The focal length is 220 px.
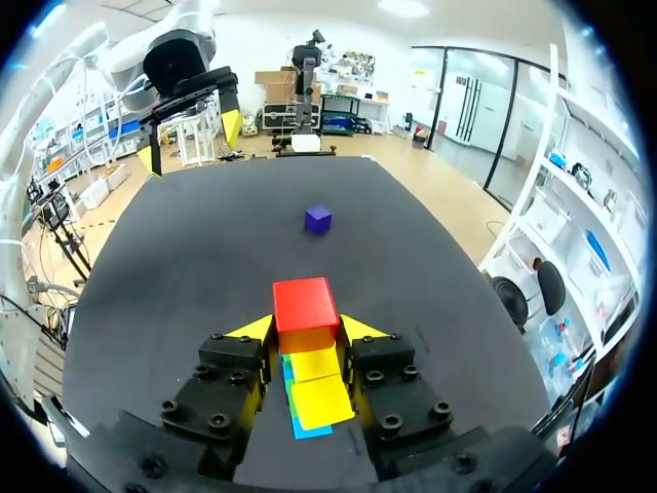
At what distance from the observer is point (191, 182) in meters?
0.451

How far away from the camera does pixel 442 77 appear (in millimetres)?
2722

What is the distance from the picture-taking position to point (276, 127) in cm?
317.7

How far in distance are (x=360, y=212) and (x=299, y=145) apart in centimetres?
204.0

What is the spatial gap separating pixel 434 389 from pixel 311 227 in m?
0.285

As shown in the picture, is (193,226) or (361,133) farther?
(361,133)

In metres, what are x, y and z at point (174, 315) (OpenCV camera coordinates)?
(-0.169, 0.092, 0.209)

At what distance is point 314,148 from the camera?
7.177ft

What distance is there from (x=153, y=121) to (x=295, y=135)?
90.68 inches

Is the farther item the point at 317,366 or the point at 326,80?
the point at 326,80

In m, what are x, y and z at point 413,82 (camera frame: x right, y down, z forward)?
(2.165, -3.444, 3.482)

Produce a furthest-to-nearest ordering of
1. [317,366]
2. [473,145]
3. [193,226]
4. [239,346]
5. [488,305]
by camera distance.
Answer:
[473,145] → [193,226] → [488,305] → [317,366] → [239,346]

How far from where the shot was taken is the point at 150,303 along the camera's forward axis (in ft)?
0.703

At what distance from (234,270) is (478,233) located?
2283 millimetres

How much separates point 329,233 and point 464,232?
196.3cm

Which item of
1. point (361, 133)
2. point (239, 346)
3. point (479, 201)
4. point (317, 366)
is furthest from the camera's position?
point (361, 133)

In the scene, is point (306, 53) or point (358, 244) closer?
point (358, 244)

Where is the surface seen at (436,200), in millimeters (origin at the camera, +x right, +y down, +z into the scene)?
(1345, -424, 2099)

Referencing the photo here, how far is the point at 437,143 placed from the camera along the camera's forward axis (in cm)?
352.5

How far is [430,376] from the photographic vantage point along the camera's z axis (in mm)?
176

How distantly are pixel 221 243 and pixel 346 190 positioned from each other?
0.909 ft

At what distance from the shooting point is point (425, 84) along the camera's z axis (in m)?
3.209

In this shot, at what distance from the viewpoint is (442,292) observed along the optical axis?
10.44 inches
